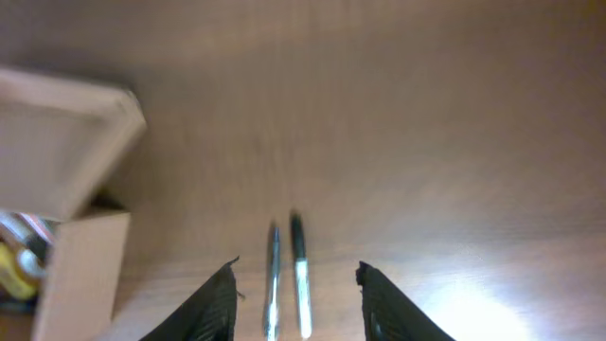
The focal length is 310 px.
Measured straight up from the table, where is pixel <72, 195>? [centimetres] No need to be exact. 8
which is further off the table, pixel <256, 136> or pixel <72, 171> pixel <72, 171>
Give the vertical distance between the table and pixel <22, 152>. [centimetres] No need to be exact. 7
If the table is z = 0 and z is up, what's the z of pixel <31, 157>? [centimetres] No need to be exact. 7
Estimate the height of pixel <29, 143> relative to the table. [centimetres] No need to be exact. 5
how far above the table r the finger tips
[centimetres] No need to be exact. 25
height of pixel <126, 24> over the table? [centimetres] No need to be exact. 0
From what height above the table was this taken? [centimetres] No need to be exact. 35
